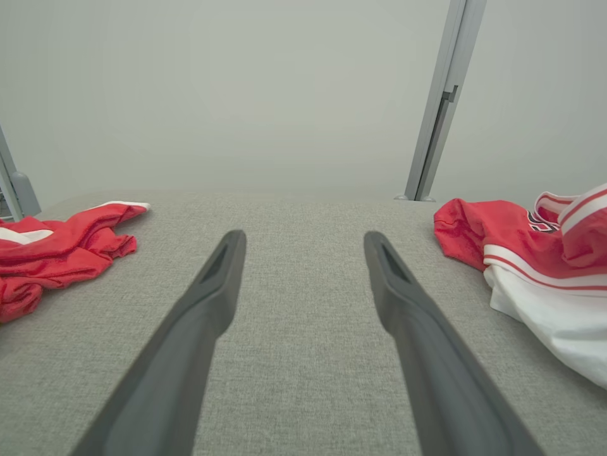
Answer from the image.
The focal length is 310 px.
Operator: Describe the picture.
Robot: Two dark gripper fingers reach over a grey fabric surface, with a crumpled red and white garment on each side and a pale wall with a metal post behind.
Operator: Identify whichever of the garment at [580, 265] and pixel [383, 114] lies farther from the camera.
Robot: pixel [383, 114]
Operator: Determine whether pixel [468, 29] or pixel [461, 307] is closer to the camera.
Robot: pixel [461, 307]
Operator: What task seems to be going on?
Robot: The robot seems to be handling clothes, perhaps to fold or sort them.
Operator: What is the direct line distance between pixel [599, 278] and pixel [383, 114]? (Unit: cm)
Robot: 53.9
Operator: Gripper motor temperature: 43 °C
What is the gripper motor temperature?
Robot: The gripper motor temperature is 43 °C.
Operator: Find the distance between the garment at [580, 265] and pixel [461, 307]. (Unit: cm)
Robot: 9.6
